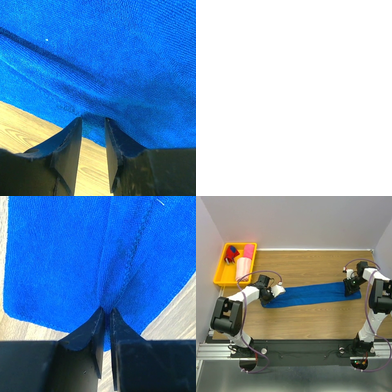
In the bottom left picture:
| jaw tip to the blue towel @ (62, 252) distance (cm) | 6.2 |
